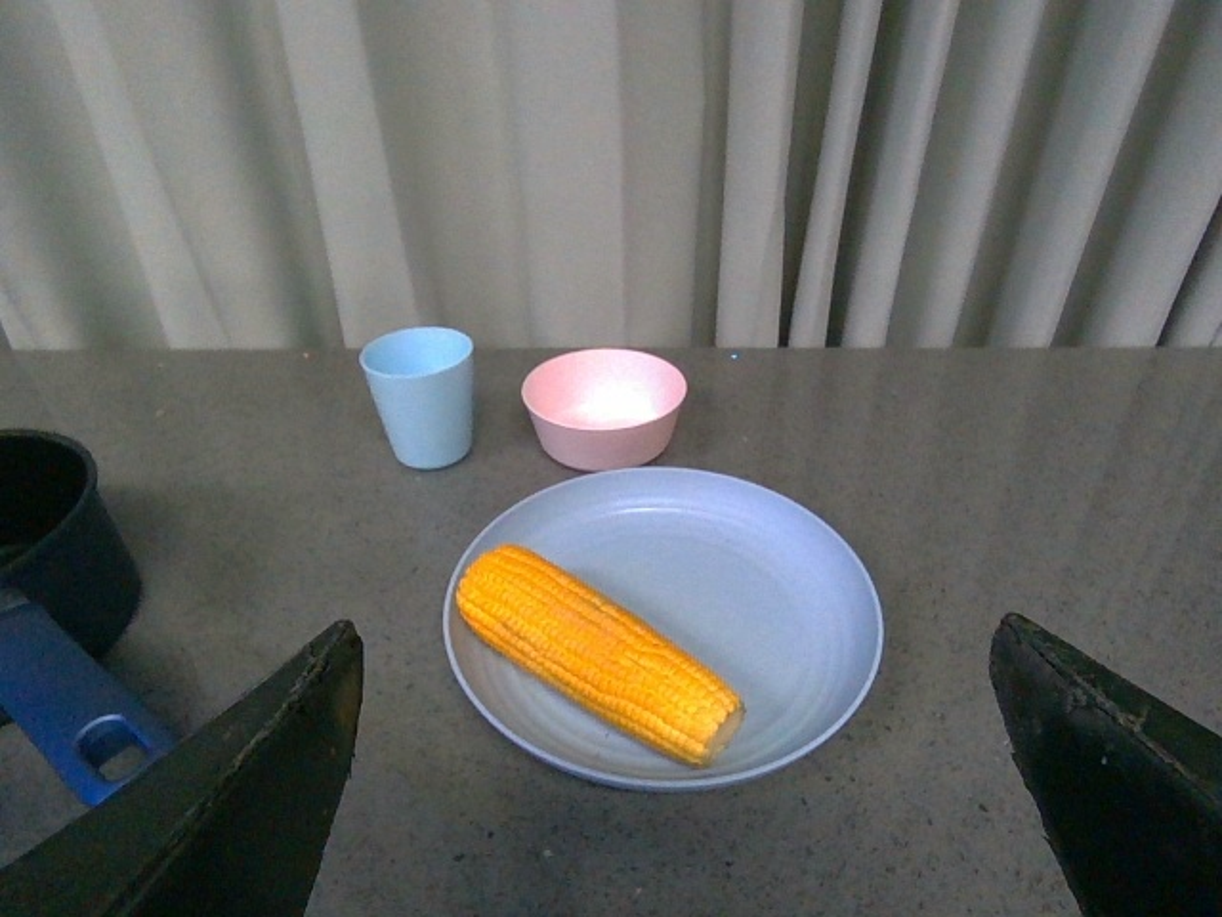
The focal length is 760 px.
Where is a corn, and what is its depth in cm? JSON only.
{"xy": [527, 610], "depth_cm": 37.5}
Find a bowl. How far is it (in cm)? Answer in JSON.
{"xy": [604, 402], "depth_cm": 61.3}
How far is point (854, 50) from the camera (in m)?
0.56
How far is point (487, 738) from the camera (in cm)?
36.5
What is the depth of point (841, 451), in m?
0.58
